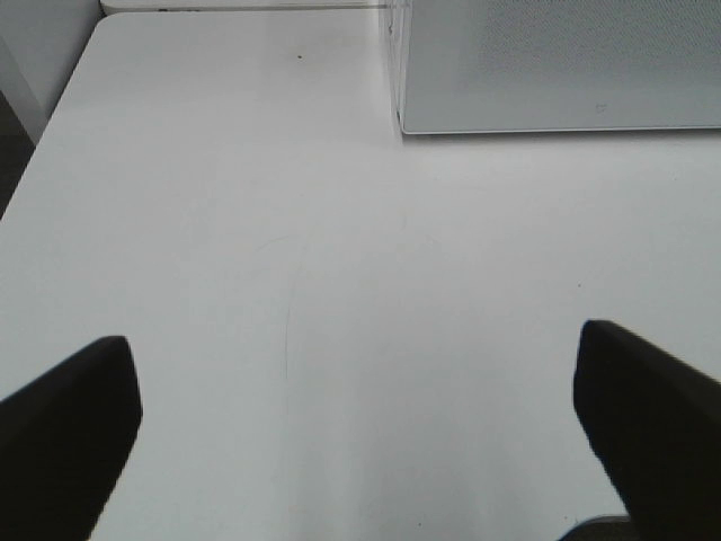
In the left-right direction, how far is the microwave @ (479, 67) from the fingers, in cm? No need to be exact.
Right: 11 cm.

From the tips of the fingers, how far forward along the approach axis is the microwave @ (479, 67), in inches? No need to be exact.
About 15 in.

